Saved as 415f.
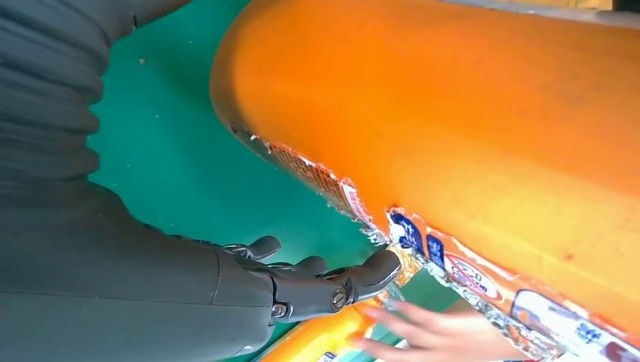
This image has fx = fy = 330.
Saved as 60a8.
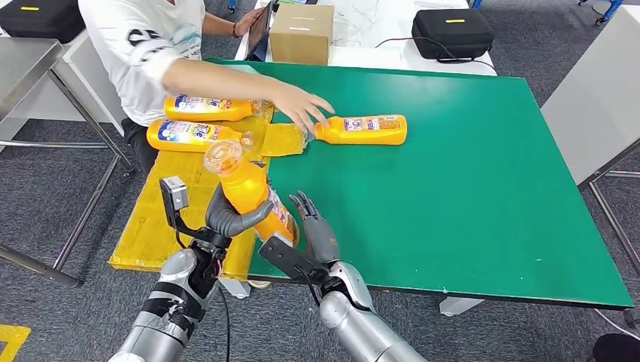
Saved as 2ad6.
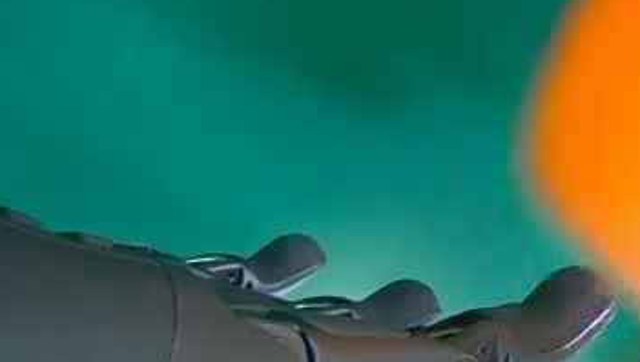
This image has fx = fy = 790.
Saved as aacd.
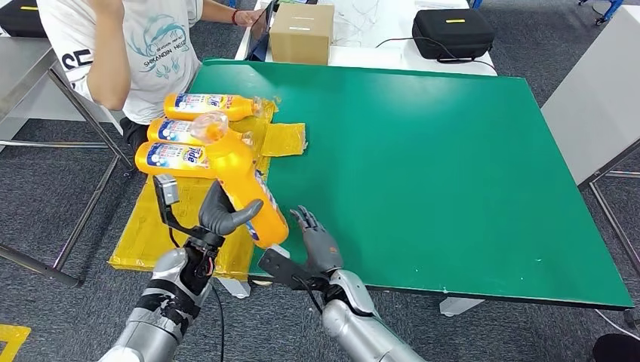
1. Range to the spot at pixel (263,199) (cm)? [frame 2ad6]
about 27.6 cm
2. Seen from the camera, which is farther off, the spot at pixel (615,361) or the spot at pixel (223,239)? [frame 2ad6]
the spot at pixel (615,361)
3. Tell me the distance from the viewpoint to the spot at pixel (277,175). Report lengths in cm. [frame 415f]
about 29.3 cm
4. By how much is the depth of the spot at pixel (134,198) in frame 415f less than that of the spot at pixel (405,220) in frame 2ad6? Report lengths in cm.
5.4 cm
